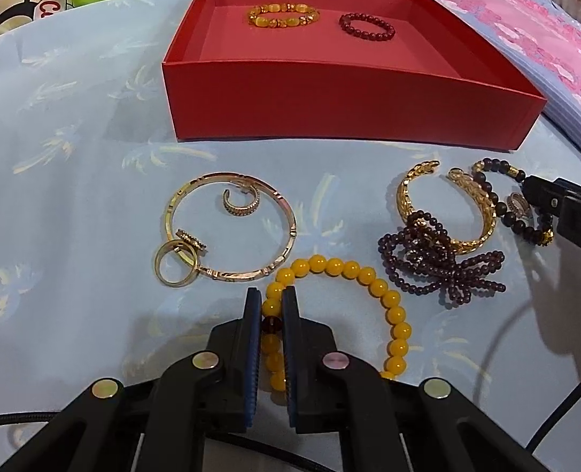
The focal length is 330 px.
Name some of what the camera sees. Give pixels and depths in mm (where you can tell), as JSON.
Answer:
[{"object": "yellow bead bracelet", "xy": [382, 292]}, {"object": "red box", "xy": [345, 105], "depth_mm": 160}]

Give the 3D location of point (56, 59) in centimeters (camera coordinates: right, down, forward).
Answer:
(-23.0, -17.1, 22.9)

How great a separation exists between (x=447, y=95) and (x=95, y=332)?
0.682ft

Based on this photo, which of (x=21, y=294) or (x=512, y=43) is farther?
(x=512, y=43)

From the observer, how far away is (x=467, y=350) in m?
0.124

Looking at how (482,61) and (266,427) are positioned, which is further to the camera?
(482,61)

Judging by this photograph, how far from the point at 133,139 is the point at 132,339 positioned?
0.388ft

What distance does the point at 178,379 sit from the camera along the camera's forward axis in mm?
69

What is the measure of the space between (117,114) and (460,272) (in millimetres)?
221

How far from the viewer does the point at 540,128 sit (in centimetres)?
23.1

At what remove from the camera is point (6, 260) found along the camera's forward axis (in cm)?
12.2

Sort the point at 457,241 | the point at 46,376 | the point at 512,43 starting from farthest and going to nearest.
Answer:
1. the point at 512,43
2. the point at 457,241
3. the point at 46,376

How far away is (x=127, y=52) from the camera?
23.1cm

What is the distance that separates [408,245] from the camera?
14.6cm

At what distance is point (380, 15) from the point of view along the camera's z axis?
1.031ft

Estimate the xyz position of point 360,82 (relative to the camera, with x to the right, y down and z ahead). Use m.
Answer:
(0.036, -0.075, 0.147)

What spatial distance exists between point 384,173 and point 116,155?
151 millimetres

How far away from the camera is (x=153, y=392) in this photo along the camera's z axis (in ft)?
0.211
